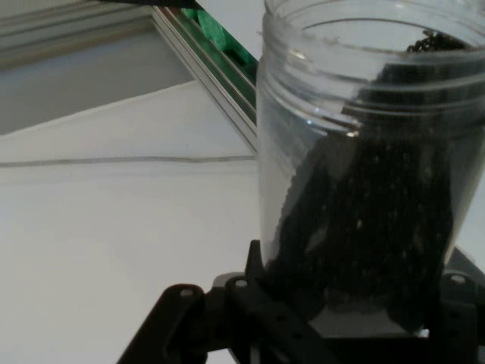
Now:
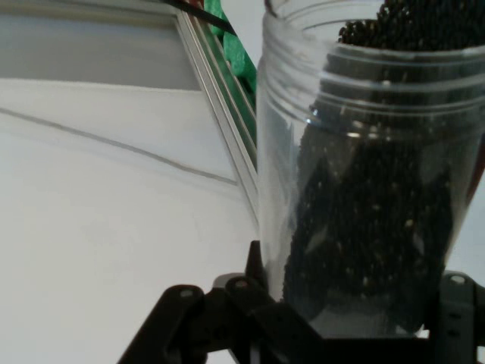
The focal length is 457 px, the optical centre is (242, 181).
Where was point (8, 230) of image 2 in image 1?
[43, 275]
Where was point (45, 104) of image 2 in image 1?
[48, 144]
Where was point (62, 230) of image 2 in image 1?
[94, 259]
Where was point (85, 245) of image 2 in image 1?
[119, 266]
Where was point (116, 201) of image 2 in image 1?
[139, 214]
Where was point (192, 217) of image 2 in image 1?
[218, 206]
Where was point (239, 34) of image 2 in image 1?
[204, 5]
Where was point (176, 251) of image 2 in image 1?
[210, 244]
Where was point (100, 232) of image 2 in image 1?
[131, 249]
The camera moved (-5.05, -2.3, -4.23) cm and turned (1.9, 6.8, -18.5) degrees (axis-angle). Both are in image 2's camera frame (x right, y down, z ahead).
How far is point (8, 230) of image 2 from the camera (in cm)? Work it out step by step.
Match in image 1: (43, 275)
Lens distortion: small
Without the rotation = (43, 275) rotated by (-1.9, -6.8, 18.5) degrees = (-50, 215)
Disparity in x = -50 - 8 = -58 px
Pixels from centre = -50 - 242 = -292 px
Depth = (focal length · move right - pixels from centre · move ahead) / disparity = (457 · (-5.05) - (-292) · (-4.23)) / (-58) = (-2307.85 - 1235.16) / (-58) = -3543.01 / (-58) = 61.1 cm
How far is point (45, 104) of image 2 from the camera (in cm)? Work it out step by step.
Match in image 1: (48, 144)
Lens distortion: small
Without the rotation = (48, 144) rotated by (-1.9, -6.8, 18.5) degrees = (3, 86)
Disparity in x = 3 - 45 = -42 px
Pixels from centre = 3 - 242 = -239 px
Depth = (focal length · move right - pixels from centre · move ahead) / disparity = (457 · (-5.05) - (-239) · (-4.23)) / (-42) = (-2307.85 - 1010.97) / (-42) = -3318.82 / (-42) = 79.0 cm
